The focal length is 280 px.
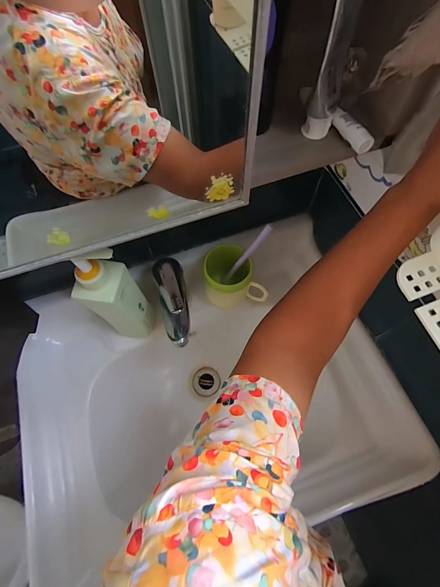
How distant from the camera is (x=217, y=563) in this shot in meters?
0.140

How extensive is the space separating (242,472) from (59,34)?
0.476 m

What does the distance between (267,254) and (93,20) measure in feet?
1.451

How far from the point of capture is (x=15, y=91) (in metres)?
0.344

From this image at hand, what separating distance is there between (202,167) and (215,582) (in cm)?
40.4

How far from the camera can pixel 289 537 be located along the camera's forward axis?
18.0 centimetres

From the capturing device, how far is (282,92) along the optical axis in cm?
32.3

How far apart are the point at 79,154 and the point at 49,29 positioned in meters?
0.129

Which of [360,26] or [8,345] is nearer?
[360,26]

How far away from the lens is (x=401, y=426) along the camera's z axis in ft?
1.445

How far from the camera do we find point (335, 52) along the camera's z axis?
9.26 inches

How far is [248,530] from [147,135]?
16.24 inches

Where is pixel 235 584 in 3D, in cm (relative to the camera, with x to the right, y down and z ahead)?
(0.8, 14.3, 13.9)

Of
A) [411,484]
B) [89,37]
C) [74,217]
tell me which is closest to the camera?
[89,37]

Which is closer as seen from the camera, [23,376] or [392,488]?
[392,488]

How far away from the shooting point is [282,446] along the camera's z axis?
8.34 inches

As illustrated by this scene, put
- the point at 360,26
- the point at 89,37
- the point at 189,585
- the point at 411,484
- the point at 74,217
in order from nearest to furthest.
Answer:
the point at 189,585
the point at 360,26
the point at 89,37
the point at 411,484
the point at 74,217

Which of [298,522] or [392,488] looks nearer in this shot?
[298,522]

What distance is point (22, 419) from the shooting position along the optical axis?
0.448 meters

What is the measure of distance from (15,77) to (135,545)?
1.533 feet

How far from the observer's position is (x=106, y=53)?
1.344 ft

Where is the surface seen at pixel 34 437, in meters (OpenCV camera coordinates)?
(-0.294, 0.228, 0.447)

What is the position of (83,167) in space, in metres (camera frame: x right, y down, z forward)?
(-0.203, -0.187, 0.420)
